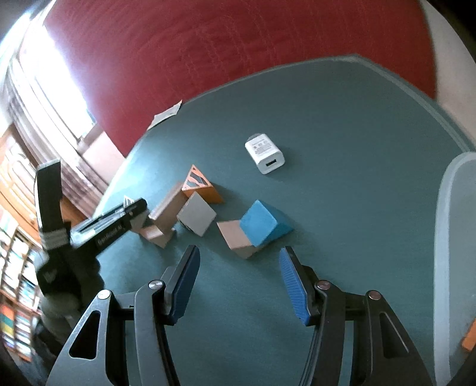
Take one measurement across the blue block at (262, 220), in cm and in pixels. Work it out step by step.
True span ≈ 3.2 cm
Edges: (252, 205), (275, 239)
Span in pixels = √((275 - 252)² + (239 - 205)²) = 41 px
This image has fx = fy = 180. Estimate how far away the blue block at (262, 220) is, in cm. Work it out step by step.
Distance from the camera = focal length × true span / span in pixels = 180 × 3.2 / 41 = 14.0 cm
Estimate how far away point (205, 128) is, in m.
0.335
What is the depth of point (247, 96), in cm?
35.8
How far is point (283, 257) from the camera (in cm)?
10.3
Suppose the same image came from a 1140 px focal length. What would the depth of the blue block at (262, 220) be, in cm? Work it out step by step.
Distance from the camera = focal length × true span / span in pixels = 1140 × 3.2 / 41 = 89.0 cm
